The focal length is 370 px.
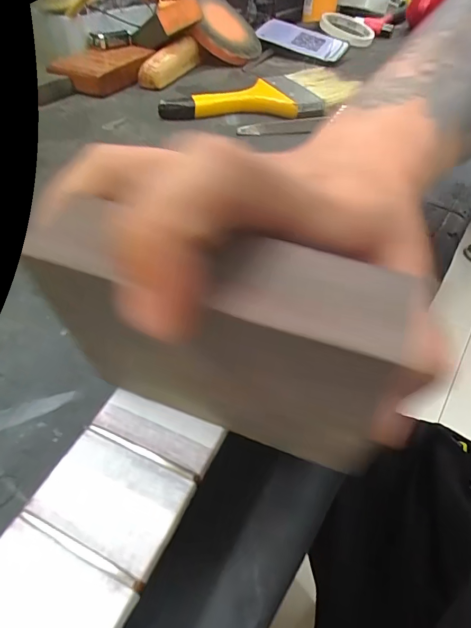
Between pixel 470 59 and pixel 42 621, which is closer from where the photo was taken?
pixel 42 621

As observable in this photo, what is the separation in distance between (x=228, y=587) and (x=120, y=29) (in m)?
0.650

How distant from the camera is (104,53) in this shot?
49.0cm

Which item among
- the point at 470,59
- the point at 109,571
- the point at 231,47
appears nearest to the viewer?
the point at 109,571

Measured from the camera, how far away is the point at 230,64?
563 millimetres

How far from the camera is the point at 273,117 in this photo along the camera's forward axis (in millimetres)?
429

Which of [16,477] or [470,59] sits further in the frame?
[470,59]

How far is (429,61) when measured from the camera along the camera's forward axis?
7.13 inches

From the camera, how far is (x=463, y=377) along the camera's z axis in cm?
113.7

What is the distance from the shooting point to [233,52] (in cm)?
55.1

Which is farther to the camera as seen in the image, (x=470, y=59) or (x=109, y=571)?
(x=470, y=59)

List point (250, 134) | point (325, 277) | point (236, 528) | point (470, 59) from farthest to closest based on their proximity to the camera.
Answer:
point (250, 134)
point (470, 59)
point (236, 528)
point (325, 277)

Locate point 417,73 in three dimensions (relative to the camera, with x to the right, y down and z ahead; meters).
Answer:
(0.087, -0.114, 0.179)

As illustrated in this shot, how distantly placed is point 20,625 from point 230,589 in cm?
6.5

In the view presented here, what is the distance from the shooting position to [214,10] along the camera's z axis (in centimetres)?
58.4

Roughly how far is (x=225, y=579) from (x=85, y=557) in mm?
51

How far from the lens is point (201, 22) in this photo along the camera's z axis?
0.522 meters

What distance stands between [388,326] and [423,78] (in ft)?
0.526

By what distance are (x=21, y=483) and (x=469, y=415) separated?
1.185m

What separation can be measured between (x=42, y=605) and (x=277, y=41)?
0.766m

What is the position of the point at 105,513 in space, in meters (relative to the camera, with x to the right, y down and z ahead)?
(-0.041, 0.063, 0.118)

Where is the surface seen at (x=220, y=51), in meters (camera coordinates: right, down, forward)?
(-0.022, -0.385, 0.550)

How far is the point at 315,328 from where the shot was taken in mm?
78
